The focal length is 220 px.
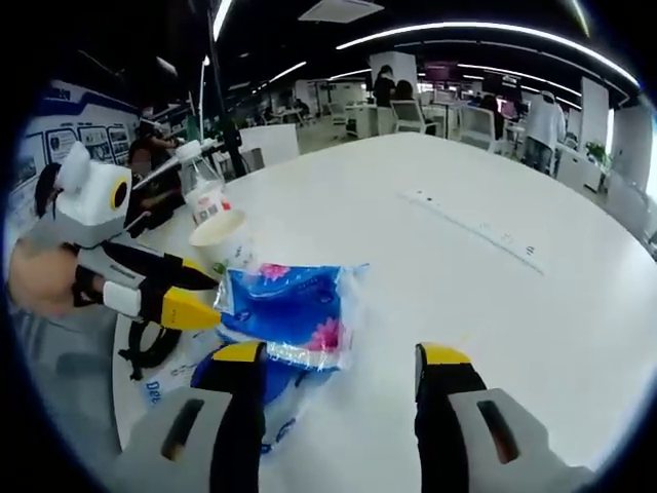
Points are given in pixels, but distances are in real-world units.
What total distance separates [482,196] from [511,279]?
22.7 cm

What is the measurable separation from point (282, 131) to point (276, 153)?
220 mm

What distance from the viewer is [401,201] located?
14.33 inches

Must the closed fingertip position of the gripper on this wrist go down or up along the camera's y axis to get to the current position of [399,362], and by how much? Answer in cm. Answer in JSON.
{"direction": "down", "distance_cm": 3.9}

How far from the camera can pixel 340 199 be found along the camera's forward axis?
396 millimetres

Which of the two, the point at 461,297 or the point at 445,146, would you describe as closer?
the point at 461,297

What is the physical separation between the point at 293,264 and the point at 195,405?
0.229m

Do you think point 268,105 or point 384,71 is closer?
point 384,71

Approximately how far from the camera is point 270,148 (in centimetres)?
181.1

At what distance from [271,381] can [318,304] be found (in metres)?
0.078

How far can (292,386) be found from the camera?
146 millimetres

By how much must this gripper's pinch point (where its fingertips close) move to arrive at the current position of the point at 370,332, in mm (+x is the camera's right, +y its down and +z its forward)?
(18, 20, 59)

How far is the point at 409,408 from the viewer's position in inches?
5.01

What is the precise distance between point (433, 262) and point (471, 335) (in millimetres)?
103

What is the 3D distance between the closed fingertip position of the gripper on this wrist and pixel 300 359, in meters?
0.047

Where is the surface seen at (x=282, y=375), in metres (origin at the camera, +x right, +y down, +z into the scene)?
(-0.045, 0.103, 0.154)

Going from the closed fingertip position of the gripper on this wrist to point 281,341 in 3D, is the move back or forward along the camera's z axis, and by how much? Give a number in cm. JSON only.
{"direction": "forward", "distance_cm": 3.1}

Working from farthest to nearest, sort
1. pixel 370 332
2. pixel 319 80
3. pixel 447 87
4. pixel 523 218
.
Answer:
1. pixel 319 80
2. pixel 447 87
3. pixel 523 218
4. pixel 370 332

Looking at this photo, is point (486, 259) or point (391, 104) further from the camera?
point (391, 104)

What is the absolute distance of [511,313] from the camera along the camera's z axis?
0.549 feet

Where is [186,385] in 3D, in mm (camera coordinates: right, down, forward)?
(-148, 133, 142)

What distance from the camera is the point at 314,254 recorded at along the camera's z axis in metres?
0.283

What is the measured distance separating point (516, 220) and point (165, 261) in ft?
1.664

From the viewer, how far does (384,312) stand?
202 millimetres

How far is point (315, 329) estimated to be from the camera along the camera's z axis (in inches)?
6.34

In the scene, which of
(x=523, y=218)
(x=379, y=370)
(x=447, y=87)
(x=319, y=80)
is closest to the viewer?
(x=379, y=370)

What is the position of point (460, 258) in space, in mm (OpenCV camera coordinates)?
(153, 10, 241)
